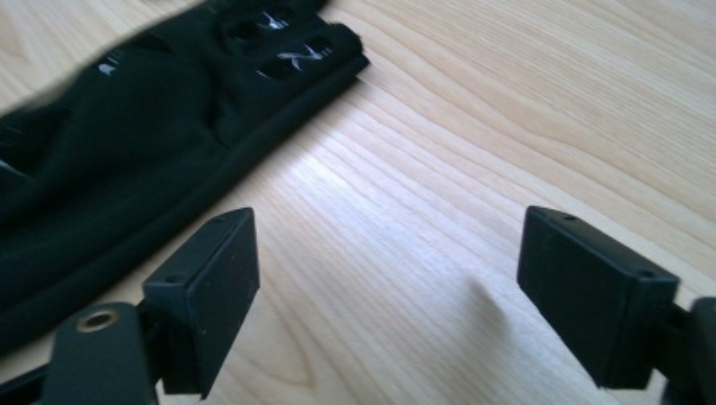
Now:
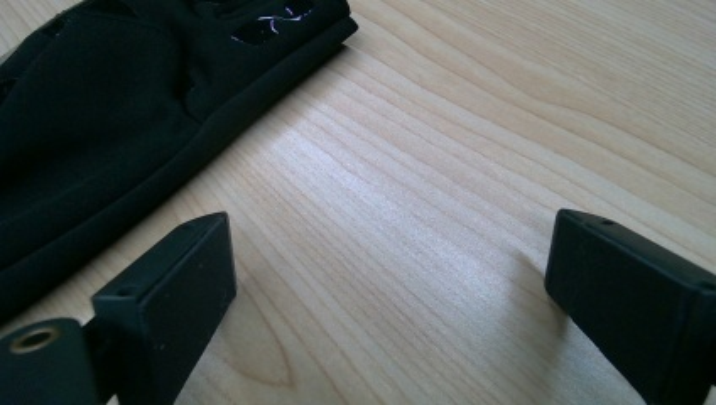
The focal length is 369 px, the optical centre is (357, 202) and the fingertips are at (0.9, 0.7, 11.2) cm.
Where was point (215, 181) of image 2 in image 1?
[241, 201]
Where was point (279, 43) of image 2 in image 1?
[300, 77]
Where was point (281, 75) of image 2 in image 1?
[301, 106]
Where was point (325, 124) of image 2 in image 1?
[340, 151]
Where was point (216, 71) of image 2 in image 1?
[244, 103]
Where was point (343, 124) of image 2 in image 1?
[356, 151]
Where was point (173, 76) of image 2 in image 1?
[205, 107]
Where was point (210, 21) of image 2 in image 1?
[239, 57]
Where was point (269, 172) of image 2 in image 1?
[290, 195]
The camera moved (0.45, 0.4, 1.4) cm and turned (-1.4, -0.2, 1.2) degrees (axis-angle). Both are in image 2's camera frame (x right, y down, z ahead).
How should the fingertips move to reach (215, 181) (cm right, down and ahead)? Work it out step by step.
Same point in image 1: (241, 201)
Lens distortion: small
Without the rotation = (241, 201) rotated by (1.4, 0.2, -1.2) degrees = (242, 194)
Shift in x = 242 - 215 = 27 px
Pixels from centre = 242 - 357 = -115 px
Depth = (focal length * move right - pixels from centre * move ahead) / shift = (369 * 0.45 - (-115) * 1.4) / 27 = (166.05 - (-161)) / 27 = 327.05 / 27 = 12.1 cm
Right of the camera = (x - centre x) * depth / focal length = (215 - 357) * 12.1 / 369 = -4.7 cm
Down from the camera = (y - centre y) * depth / focal length = (181 - 202) * 12.1 / 369 = -0.7 cm
From the fingertips = (right, down, depth) - fingertips = (-4.7, -0.7, 12.1) - (0.9, 0.7, 11.2) = (-5.6, -1.4, 0.9) cm
Between the fingers? no
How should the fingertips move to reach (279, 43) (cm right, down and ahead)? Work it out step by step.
Same point in image 1: (300, 77)
Lens distortion: small
Without the rotation = (300, 77) rotated by (1.4, 0.2, -1.2) degrees = (298, 68)
Shift in y = 68 - 43 = 25 px
Pixels from centre = 68 - 202 = -134 px
Depth = (focal length * move down - pixels from centre * move ahead) / shift = (369 * 0.4 - (-134) * 1.4) / 25 = (147.6 - (-187.6)) / 25 = 335.2 / 25 = 13.4 cm
Right of the camera = (x - centre x) * depth / focal length = (279 - 357) * 13.4 / 369 = -2.8 cm
Down from the camera = (y - centre y) * depth / focal length = (43 - 202) * 13.4 / 369 = -5.8 cm
From the fingertips = (right, down, depth) - fingertips = (-2.8, -5.8, 13.4) - (0.9, 0.7, 11.2) = (-3.7, -6.5, 2.2) cm
Between the fingers? no
